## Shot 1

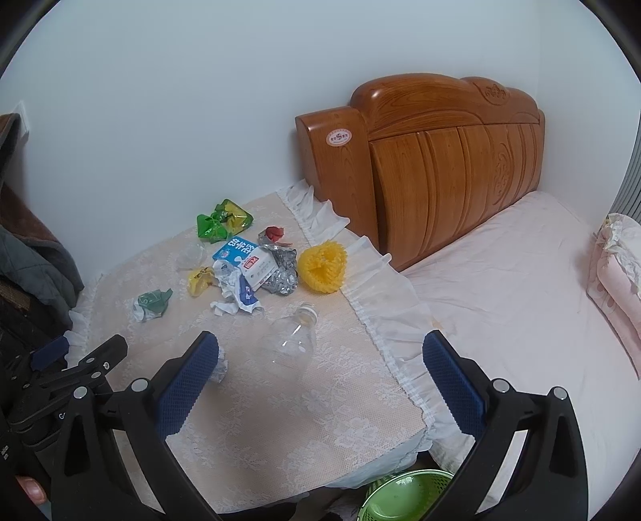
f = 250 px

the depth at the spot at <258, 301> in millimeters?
365 mm
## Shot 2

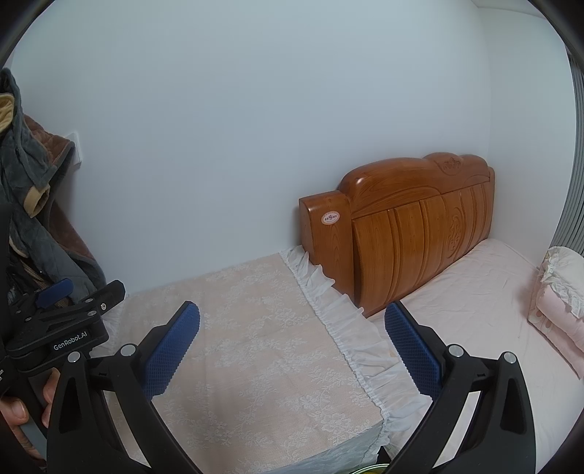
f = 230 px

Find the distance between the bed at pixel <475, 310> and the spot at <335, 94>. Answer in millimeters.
1069 mm
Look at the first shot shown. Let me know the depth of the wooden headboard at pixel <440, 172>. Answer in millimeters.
597 mm
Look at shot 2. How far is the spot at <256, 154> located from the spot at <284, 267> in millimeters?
342 mm
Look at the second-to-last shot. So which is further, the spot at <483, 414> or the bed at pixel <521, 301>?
the bed at pixel <521, 301>
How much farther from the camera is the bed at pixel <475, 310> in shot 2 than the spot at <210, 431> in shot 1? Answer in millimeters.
497 mm
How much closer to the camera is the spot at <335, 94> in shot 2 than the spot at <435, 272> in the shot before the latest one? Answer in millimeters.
193 mm
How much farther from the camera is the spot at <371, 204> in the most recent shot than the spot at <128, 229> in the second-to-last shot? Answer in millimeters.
210 mm
